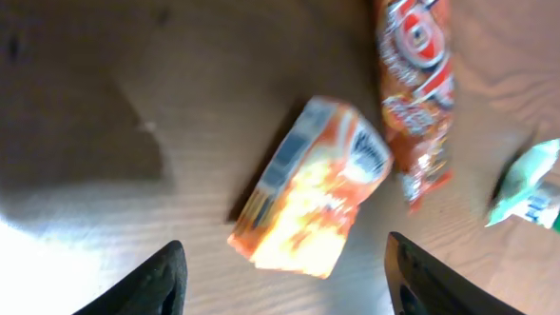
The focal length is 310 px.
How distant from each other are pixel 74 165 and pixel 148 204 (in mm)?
29

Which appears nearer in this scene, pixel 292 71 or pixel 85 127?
pixel 85 127

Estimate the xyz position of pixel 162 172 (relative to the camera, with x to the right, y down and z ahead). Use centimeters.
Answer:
(-4.3, 0.5, 11.1)

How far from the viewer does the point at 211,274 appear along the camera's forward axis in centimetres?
14.6

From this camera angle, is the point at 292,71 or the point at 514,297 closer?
the point at 292,71

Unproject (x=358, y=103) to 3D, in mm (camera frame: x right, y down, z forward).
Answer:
(43, -29, 166)

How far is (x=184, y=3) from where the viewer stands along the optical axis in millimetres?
95

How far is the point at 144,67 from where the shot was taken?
94 millimetres

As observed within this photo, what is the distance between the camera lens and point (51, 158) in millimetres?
88

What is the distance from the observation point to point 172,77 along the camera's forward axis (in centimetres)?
10.1

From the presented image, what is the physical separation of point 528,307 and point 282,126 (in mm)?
787

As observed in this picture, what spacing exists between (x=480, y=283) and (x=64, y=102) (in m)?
0.747

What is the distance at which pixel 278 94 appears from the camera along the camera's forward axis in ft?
0.428

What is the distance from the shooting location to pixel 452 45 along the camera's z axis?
20.4cm

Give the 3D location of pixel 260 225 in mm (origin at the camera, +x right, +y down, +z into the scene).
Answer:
(-8, 27, 124)

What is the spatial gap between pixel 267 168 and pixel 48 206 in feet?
0.252

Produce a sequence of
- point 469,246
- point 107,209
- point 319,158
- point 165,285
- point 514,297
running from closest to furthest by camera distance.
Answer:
point 165,285
point 107,209
point 319,158
point 469,246
point 514,297

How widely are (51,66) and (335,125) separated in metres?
0.096

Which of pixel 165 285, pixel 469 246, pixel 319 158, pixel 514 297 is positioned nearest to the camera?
pixel 165 285

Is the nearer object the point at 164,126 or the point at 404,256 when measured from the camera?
the point at 404,256

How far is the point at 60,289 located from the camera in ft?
0.343

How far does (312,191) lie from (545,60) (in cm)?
38.1

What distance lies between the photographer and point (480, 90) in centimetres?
26.3
